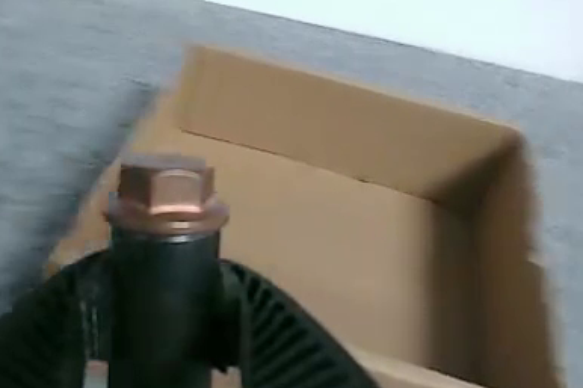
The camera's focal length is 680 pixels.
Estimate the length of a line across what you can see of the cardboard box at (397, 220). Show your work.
Actual size ≈ 18.4 cm
Edges: (227, 51), (562, 384)
Size in the image = √((562 − 227)² + (384 − 51)²) = 472 px
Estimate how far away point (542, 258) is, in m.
0.233
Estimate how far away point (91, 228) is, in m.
0.215
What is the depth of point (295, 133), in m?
0.324
